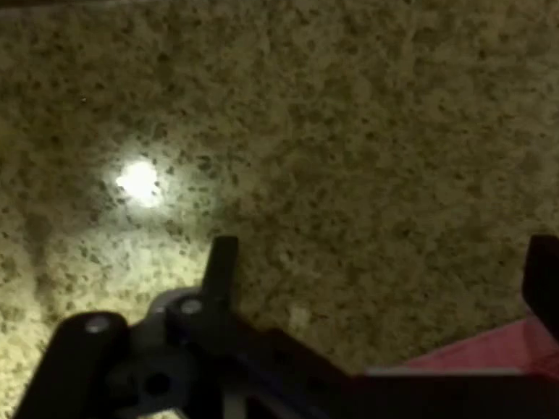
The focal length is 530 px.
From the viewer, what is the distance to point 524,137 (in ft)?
0.58

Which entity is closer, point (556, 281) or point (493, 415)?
point (493, 415)

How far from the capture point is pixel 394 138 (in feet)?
0.58

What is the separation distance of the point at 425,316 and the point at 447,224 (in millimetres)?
32

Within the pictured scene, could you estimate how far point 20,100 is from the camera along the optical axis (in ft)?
0.57

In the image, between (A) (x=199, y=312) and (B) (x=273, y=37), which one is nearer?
(A) (x=199, y=312)

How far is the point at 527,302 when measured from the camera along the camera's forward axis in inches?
6.30

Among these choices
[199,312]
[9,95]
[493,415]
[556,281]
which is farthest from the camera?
[9,95]

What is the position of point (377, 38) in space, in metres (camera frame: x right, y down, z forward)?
(0.032, -0.057, 0.175)

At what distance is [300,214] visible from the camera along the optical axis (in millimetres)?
175

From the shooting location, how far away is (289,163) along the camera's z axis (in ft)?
0.57

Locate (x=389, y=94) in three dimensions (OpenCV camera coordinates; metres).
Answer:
(0.036, -0.038, 0.175)

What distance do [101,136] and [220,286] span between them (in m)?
0.08

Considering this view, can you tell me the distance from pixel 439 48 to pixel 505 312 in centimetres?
9.1

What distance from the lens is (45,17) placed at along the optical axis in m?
0.17

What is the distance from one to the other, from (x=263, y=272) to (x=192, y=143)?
0.05 metres

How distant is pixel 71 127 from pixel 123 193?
27 mm

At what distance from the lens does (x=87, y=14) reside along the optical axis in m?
0.17

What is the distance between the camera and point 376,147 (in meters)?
0.17

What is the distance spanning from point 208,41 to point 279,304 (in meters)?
0.09

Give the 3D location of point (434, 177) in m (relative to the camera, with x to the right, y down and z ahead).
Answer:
(0.052, -0.011, 0.176)

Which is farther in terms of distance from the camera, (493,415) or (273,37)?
(273,37)

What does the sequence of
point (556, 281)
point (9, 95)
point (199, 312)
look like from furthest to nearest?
point (9, 95) → point (556, 281) → point (199, 312)
